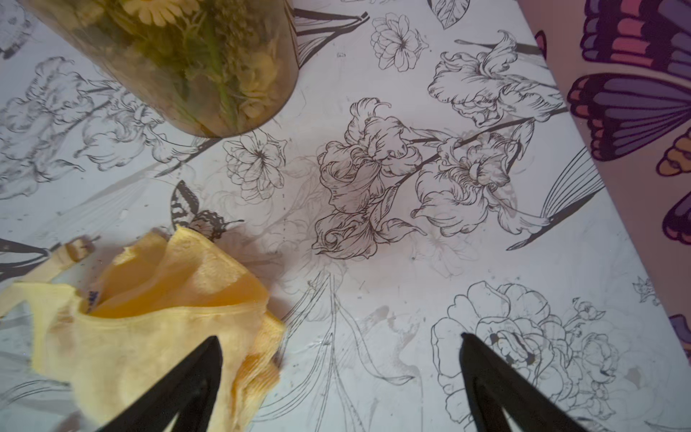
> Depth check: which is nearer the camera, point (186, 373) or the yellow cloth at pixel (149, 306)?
point (186, 373)
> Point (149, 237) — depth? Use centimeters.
19.1 centimeters
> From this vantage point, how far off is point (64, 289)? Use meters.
0.155 meters
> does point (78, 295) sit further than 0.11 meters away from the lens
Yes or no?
yes
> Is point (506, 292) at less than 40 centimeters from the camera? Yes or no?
yes
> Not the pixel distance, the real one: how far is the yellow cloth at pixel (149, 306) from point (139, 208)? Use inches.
3.4 inches
